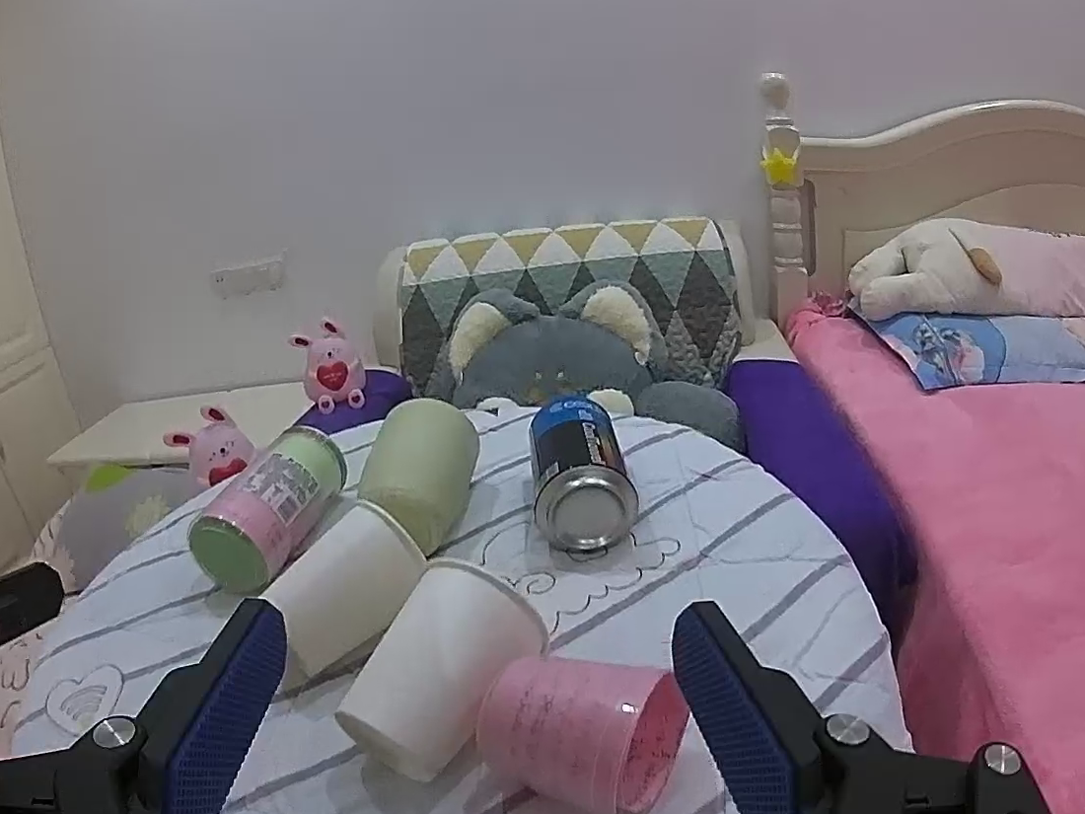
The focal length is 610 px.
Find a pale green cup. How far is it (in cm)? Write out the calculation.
Location: (417, 481)
Endpoints: (371, 445), (469, 497)
Size in pixels = √((469 − 371)² + (497 − 445)²) = 111 px
True size ≈ 7.8 cm
Distance = focal length × true size / size in pixels = 610 × 7.8 / 111 = 42.9 cm
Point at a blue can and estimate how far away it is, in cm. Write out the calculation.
Location: (580, 476)
Endpoints: (533, 478), (627, 473)
Size in pixels = √((627 − 533)² + (478 − 473)²) = 94 px
True size ≈ 5.8 cm
Distance = focal length × true size / size in pixels = 610 × 5.8 / 94 = 37.6 cm
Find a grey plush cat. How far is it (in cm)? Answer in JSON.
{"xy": [547, 358], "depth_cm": 101.4}
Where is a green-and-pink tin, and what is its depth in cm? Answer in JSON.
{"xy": [266, 509], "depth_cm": 39.2}
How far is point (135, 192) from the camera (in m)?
1.41
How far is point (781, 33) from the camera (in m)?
0.91
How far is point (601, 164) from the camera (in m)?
1.15
